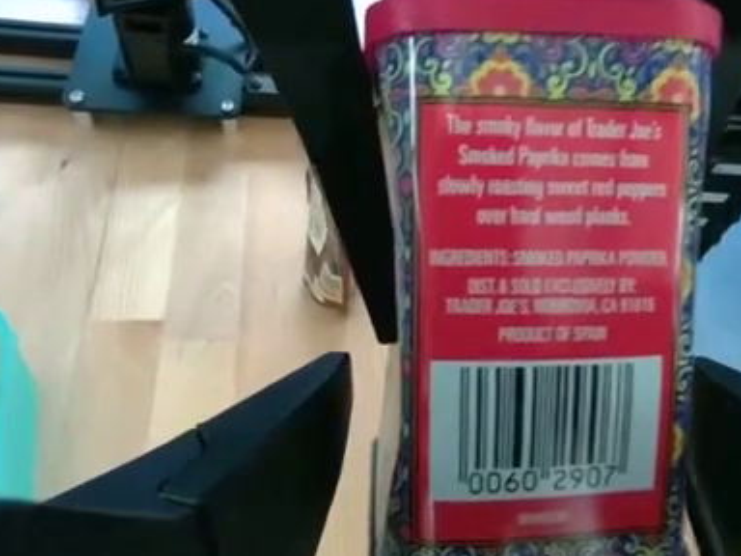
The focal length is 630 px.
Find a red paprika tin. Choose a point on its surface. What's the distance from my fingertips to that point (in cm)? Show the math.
Where the fingertips would meet: at (513, 382), depth ≈ 11.0 cm
Red paprika tin: at (541, 80), depth ≈ 7.6 cm
Forward = object depth − fingertip depth = 7.6 − 11.0 = -3.4 cm
Right of the fingertips ≈ 0.0 cm
Down from the fingertips ≈ -4.3 cm
Straight-line distance = √(forward² + right² + down²) = √((-3.4)² + 0.0² + (-4.3)²) = 5.5 cm
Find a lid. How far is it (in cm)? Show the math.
Location: (439, 6)
Opposite edges: (365, 21), (718, 17)
Apparent size = √((718 − 365)² + (21 − 17)²) = 353 px
True size ≈ 4.5 cm
Distance from the camera = focal length × true size / apparent size = 630 × 4.5 / 353 = 8.0 cm
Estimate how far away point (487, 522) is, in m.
0.081
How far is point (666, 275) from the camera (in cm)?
8.1
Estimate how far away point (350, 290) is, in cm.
44.0
